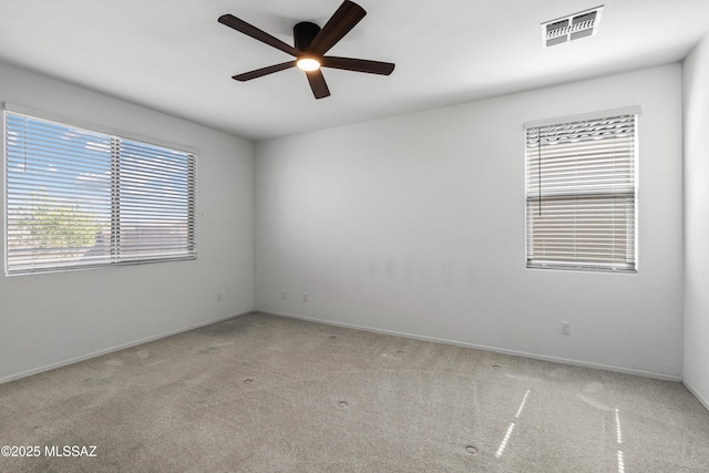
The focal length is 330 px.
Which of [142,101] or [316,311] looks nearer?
[142,101]

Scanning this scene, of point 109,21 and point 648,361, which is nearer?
point 109,21

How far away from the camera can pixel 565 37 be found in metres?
2.34

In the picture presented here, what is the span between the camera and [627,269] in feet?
9.61

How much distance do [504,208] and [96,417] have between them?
3.77 metres

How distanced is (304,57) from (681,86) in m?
3.06

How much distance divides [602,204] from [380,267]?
2327mm

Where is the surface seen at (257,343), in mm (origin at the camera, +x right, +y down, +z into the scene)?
(-1078, 1195, 3684)

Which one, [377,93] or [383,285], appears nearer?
[377,93]

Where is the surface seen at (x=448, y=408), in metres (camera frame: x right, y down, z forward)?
(0.67, 1.22, 2.35)

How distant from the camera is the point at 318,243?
460 centimetres

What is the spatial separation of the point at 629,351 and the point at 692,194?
139 centimetres

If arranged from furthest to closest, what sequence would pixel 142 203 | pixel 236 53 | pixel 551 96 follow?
pixel 142 203, pixel 551 96, pixel 236 53

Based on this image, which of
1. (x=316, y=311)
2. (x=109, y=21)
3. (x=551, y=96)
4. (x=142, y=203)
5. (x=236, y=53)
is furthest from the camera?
(x=316, y=311)

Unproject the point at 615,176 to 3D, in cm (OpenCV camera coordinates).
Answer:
(233, -53, 296)

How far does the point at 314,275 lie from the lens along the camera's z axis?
15.2ft

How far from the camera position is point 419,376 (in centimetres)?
288

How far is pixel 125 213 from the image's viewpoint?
357cm

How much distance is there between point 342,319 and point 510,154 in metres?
2.80

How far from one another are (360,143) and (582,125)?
2.36 metres

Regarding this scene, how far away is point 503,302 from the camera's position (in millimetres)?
3398

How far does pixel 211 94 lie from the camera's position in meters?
3.35

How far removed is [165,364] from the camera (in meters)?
3.10
